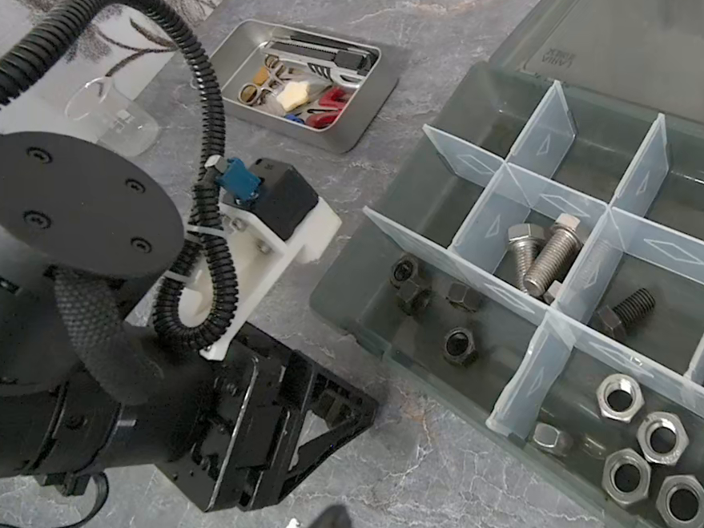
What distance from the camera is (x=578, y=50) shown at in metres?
0.38

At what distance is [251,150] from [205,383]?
12.04 inches

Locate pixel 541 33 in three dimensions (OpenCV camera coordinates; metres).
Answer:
(0.150, -0.174, 0.406)

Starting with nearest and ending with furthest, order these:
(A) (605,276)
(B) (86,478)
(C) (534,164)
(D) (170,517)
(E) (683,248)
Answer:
(E) (683,248)
(B) (86,478)
(A) (605,276)
(C) (534,164)
(D) (170,517)

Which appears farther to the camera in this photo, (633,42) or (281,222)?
(633,42)

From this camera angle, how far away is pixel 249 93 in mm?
575

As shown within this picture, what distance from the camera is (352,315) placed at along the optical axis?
37.3 centimetres

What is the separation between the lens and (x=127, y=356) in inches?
8.07

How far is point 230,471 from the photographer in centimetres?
27.4

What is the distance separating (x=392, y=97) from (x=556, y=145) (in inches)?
7.20

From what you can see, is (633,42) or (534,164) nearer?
(534,164)

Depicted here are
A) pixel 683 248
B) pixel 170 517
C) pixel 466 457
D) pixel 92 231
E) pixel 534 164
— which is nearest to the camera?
pixel 92 231

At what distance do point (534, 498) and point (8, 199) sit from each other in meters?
0.25

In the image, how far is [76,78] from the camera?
70.4 cm

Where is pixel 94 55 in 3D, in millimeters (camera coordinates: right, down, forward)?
(-264, -217, 706)

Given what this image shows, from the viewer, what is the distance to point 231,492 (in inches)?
10.92

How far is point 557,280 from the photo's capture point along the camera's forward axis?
0.31 metres

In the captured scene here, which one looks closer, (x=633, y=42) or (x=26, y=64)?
(x=26, y=64)

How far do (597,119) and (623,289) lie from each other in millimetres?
106

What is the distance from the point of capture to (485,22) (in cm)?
46.7

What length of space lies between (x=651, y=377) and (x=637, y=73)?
0.729ft

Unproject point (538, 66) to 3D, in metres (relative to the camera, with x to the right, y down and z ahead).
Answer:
(0.142, -0.142, 0.390)

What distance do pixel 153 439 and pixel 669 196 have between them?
0.30 m
